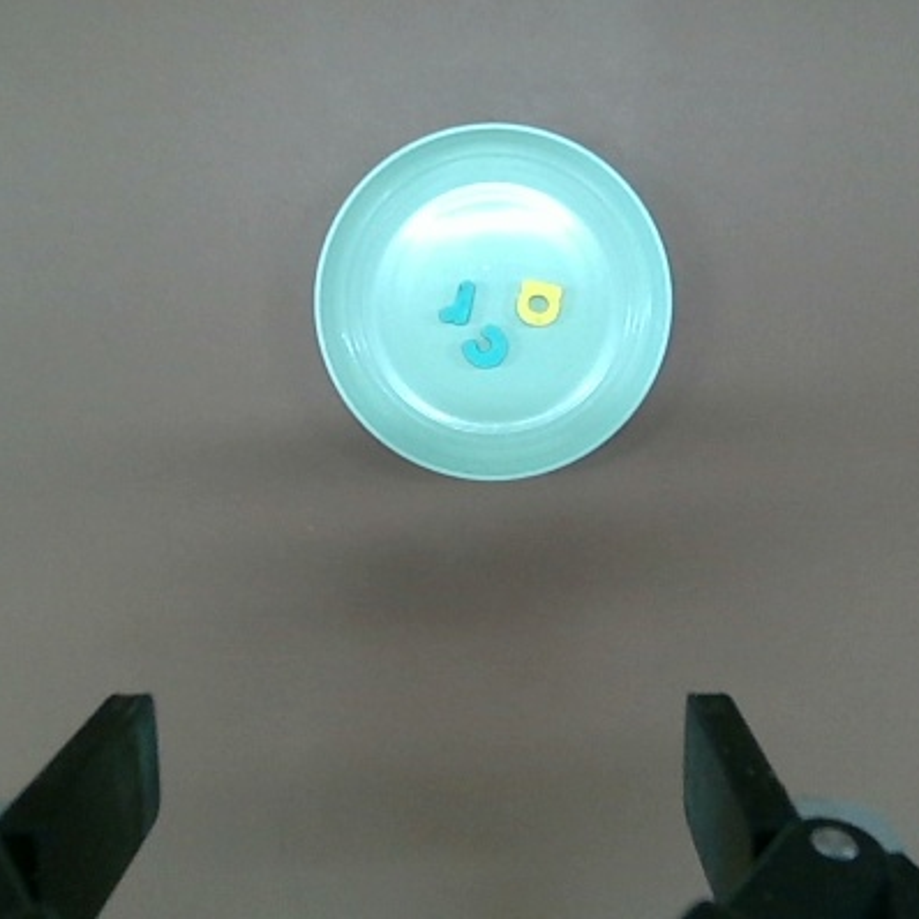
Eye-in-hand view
In this image, the green plate at pixel (490, 285) sits on the gripper's right.
The fingertips would draw level with the green plate at pixel (490, 285) after a forward move of 358 millimeters.
